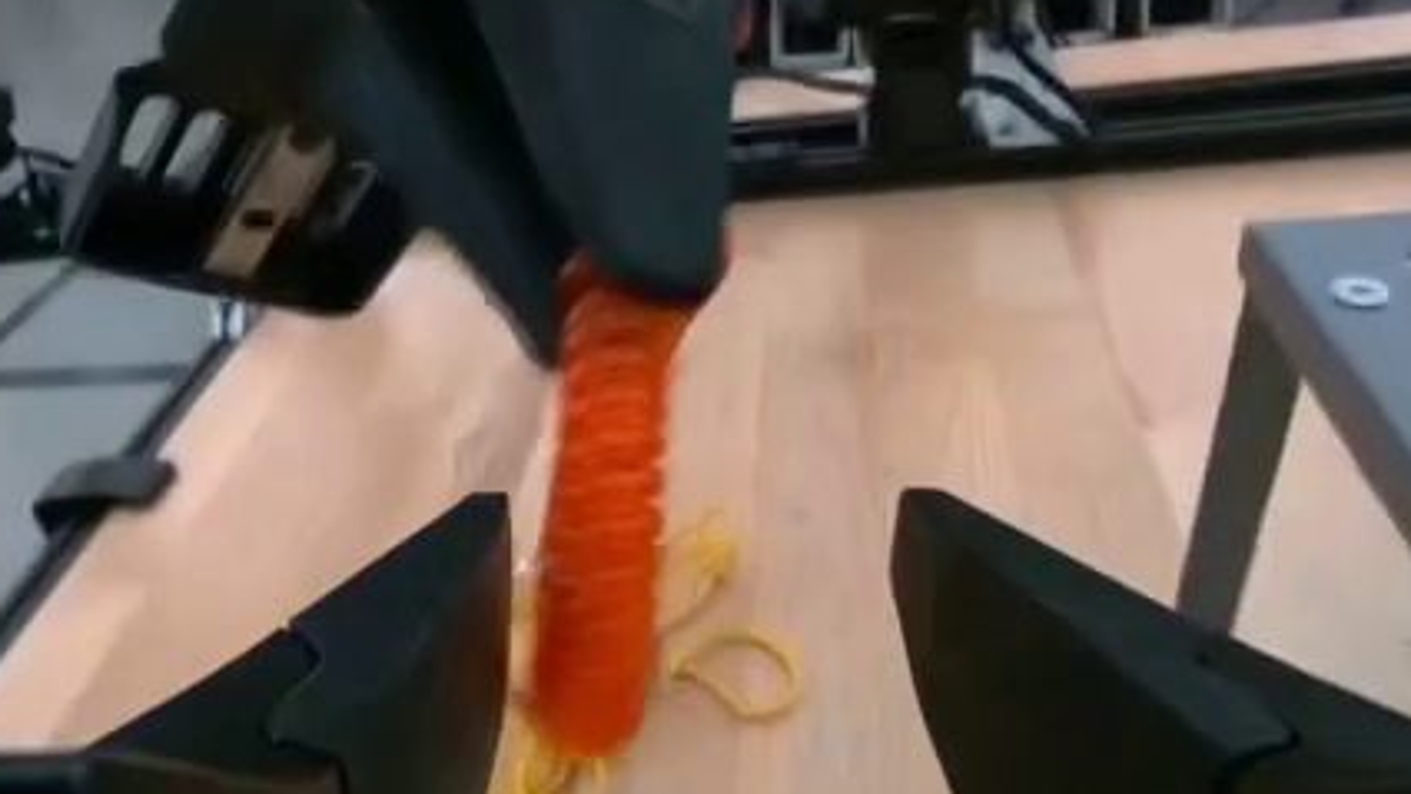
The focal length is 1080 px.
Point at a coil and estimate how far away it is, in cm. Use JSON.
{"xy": [609, 529], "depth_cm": 10.2}
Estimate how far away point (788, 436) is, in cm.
42.4
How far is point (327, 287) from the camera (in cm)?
21.1
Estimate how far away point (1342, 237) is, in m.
0.203
